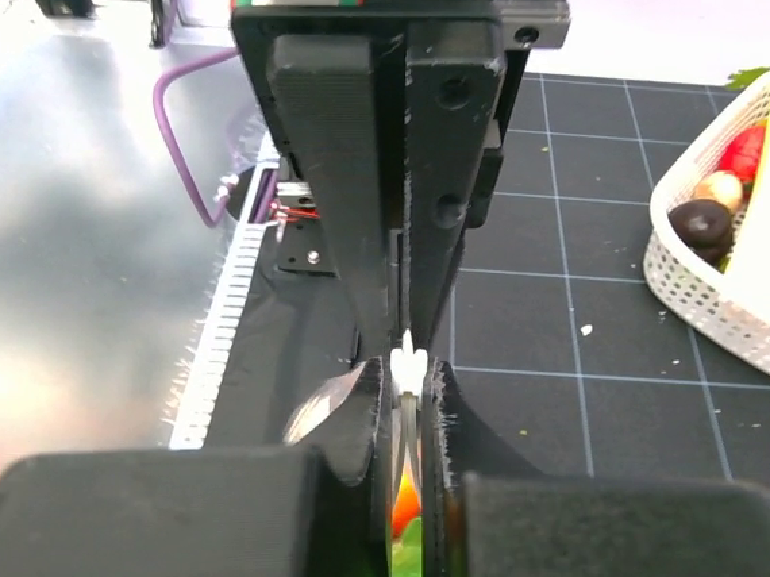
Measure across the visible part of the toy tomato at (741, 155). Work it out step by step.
True size ~ 5.2 cm
Edges: (735, 175), (751, 128)
Size in pixels = sqrt((751 - 735)**2 + (175 - 128)**2) = 50 px
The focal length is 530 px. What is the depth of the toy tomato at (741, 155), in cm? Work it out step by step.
Distance from the camera = focal length * true size / size in pixels = 530 * 5.2 / 50 = 55.1 cm
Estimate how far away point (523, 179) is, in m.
0.57
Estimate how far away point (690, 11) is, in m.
0.64
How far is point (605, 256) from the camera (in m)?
0.52
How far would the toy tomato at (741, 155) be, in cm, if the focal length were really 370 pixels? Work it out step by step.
Distance from the camera = focal length * true size / size in pixels = 370 * 5.2 / 50 = 38.5 cm
